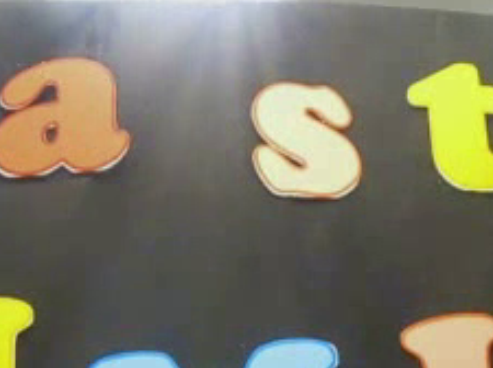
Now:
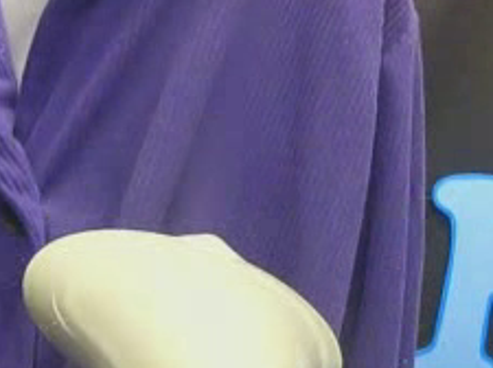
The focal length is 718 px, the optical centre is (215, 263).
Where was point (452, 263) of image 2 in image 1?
out of view
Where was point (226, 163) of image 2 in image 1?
out of view
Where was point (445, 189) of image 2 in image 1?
out of view
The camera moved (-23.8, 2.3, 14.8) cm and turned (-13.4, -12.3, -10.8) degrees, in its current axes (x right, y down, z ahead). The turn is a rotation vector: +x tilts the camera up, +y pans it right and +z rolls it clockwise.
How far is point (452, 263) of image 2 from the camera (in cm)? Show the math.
In image 1: out of view, so can't triangulate
Estimated depth ≈ 81.3 cm
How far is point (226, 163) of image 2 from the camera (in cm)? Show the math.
In image 1: out of view, so can't triangulate
Estimated depth ≈ 29.2 cm
